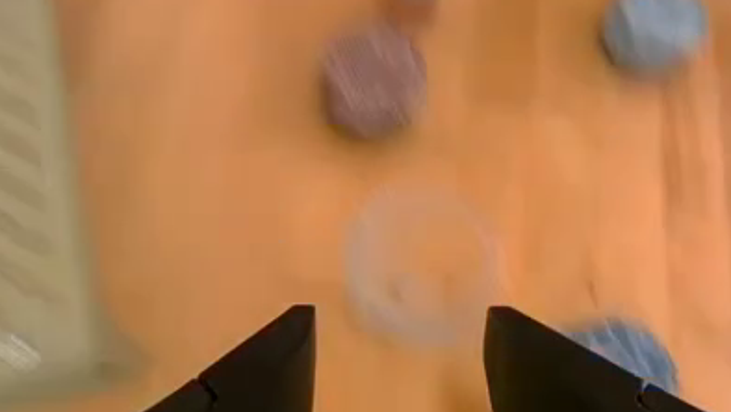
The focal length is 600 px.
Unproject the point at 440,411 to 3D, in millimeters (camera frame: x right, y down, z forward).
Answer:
(42, 115, 333)

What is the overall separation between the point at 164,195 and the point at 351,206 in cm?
11.0

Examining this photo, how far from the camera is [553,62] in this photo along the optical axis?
434 millimetres

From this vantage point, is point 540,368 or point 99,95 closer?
point 540,368

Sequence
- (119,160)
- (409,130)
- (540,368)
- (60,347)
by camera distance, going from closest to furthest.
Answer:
(540,368), (60,347), (119,160), (409,130)

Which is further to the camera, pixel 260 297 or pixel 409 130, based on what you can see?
pixel 409 130

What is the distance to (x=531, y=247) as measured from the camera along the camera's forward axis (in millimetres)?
381

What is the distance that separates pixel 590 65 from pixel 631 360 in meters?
0.22

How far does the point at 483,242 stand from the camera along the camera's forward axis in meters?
0.38

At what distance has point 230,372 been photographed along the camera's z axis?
7.5 cm

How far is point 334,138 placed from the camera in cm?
37.9

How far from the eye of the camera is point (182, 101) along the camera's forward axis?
0.36 m

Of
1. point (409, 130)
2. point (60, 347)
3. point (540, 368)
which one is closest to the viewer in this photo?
point (540, 368)

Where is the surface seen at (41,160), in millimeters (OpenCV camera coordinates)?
(-110, -15, 199)

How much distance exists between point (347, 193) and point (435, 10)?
15.5 cm

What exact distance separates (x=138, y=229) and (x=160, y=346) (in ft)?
0.22

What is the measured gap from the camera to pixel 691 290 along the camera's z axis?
0.40m

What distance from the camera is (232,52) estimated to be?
1.257 ft

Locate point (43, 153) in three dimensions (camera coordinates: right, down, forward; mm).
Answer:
(-110, -18, 201)

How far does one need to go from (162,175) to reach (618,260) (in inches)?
11.41

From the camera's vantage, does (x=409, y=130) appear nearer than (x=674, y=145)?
Yes

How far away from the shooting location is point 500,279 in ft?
1.21

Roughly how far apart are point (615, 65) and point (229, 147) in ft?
0.93
